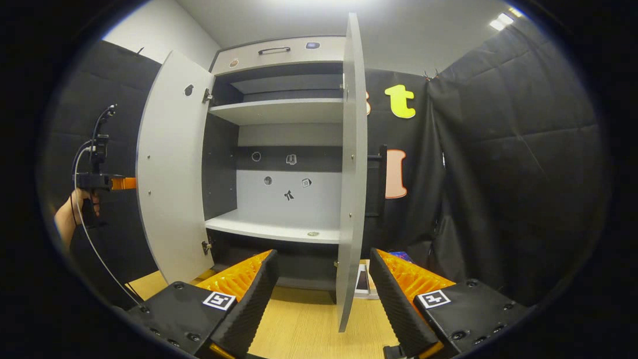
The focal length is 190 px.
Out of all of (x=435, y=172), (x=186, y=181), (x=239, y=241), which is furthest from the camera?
(x=435, y=172)

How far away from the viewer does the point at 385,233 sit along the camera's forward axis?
1063 mm

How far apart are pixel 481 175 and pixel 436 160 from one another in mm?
357

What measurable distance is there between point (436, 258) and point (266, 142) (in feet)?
4.000

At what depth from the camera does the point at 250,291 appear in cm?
8.2

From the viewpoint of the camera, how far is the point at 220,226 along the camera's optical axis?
1.713 ft

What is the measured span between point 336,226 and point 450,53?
1419 millimetres

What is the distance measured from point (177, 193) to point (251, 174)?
15.54 inches

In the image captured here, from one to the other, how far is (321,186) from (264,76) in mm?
555

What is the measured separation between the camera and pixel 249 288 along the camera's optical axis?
8.5cm

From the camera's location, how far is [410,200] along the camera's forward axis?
3.421ft

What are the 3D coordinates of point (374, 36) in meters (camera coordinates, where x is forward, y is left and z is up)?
(1.018, -0.425, 1.271)

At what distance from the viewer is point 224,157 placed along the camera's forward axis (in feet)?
2.227

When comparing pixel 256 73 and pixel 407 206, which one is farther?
pixel 407 206

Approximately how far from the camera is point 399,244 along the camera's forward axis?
1.062 meters

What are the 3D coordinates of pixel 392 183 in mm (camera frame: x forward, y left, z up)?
(1045, -434, -29)

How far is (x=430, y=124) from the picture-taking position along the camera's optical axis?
1.010m

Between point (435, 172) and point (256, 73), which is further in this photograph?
point (435, 172)

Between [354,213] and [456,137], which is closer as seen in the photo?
[354,213]

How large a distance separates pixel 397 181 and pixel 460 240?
0.568 meters

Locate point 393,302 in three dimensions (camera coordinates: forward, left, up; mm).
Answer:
(78, -41, -79)

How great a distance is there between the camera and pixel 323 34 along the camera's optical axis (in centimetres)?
48.2

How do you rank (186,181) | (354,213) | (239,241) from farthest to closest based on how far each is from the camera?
(239,241), (186,181), (354,213)
